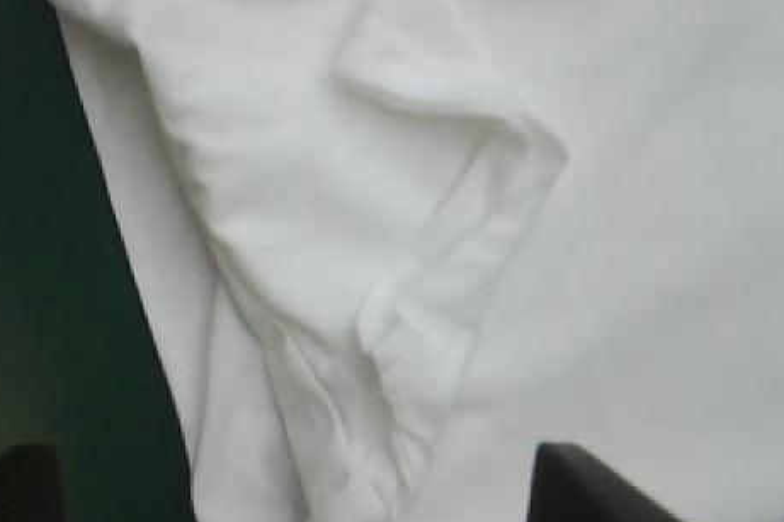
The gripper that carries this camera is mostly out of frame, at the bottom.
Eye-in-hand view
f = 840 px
Left or right: where is the folded sleeve @ column 437, row 305 relative to the jaws?
Right
